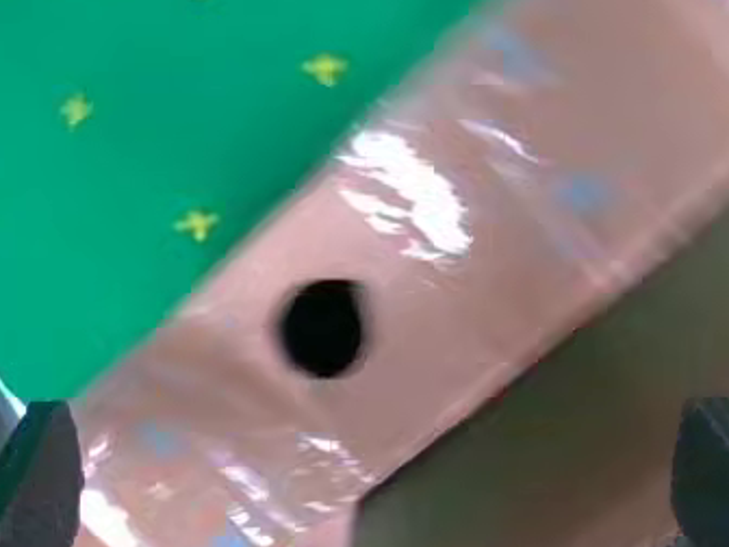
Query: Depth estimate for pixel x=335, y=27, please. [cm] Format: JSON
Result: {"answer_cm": 41.3}
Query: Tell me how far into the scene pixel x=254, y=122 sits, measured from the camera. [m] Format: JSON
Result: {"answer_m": 0.425}
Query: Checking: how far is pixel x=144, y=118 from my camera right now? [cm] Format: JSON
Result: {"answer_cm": 42.9}
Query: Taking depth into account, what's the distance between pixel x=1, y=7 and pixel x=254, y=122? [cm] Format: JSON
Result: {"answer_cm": 12.3}
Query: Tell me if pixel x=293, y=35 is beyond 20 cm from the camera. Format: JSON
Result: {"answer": true}
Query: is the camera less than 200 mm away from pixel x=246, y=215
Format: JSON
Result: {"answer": false}
